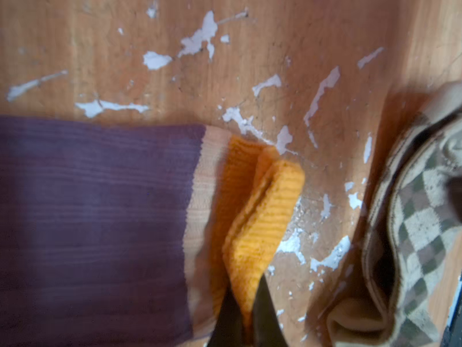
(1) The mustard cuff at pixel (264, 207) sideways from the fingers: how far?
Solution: 8 millimetres right
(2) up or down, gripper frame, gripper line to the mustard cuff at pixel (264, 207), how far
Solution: 45 millimetres up
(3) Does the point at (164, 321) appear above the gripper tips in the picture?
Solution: no
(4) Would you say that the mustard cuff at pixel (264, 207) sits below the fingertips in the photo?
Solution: no
